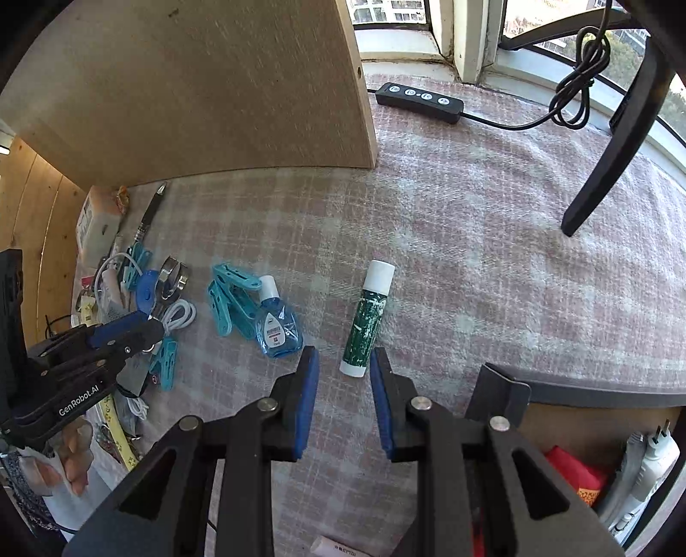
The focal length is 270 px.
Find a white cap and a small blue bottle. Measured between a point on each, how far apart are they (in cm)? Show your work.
White cap: pixel (379, 277), depth ≈ 15.1 cm
Small blue bottle: pixel (277, 328), depth ≈ 16.0 cm
Difference in the image plane ≈ 7.0 cm
Depth difference = 16.0 − 15.1 = 0.9 cm
Distance = √(difference in the image plane² + depth difference²) = √(7.0² + 0.9²) = 7.1 cm
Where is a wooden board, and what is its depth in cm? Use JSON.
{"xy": [215, 86], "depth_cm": 11.2}
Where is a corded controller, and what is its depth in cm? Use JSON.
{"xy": [420, 101], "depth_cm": 15.3}
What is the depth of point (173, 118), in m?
0.139
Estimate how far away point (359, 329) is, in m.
0.149
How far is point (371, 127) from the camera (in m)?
0.143
